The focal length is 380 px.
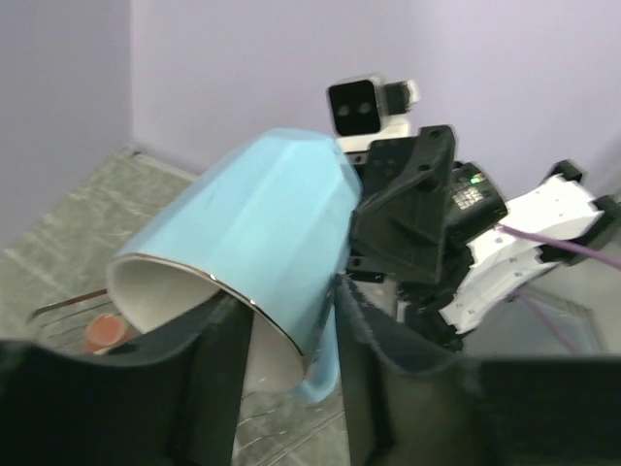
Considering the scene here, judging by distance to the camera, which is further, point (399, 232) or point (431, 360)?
point (399, 232)

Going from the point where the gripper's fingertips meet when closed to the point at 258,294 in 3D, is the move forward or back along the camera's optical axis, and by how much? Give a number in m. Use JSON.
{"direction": "back", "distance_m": 0.032}

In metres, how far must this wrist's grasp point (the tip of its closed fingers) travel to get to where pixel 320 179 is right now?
0.045

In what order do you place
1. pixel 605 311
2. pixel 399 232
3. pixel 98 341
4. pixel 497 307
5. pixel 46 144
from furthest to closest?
pixel 605 311
pixel 497 307
pixel 46 144
pixel 98 341
pixel 399 232

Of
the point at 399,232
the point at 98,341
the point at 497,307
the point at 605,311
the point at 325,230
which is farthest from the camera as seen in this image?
the point at 605,311

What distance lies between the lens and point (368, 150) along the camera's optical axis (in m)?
0.275

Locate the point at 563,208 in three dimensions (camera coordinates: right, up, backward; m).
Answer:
(0.283, 0.030, -0.419)

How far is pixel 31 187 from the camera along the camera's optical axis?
0.641 m

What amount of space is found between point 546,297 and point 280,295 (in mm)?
1129

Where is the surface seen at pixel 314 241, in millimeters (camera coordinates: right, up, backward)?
(2, -2, -144)

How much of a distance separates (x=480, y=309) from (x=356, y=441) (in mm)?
563

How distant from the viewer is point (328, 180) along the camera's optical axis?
0.165m

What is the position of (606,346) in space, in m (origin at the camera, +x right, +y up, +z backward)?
(0.774, -0.288, -0.977)

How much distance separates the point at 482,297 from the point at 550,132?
382 mm

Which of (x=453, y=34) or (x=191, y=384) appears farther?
(x=453, y=34)

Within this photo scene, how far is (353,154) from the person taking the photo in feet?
0.948

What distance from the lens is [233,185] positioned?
14.2 centimetres

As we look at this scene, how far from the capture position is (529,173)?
0.778 m

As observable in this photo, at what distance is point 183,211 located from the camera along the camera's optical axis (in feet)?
0.436

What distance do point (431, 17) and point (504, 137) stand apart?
0.887ft

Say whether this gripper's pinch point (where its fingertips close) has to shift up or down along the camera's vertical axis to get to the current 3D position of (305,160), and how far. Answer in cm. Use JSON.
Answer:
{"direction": "up", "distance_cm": 4.9}

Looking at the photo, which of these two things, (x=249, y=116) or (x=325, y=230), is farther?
(x=249, y=116)

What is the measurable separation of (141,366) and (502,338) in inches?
37.98

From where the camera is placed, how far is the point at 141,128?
885 millimetres

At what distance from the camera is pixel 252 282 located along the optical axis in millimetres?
118

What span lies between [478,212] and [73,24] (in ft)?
2.183

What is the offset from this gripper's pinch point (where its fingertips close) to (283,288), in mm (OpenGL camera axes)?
(-2, 0, 24)
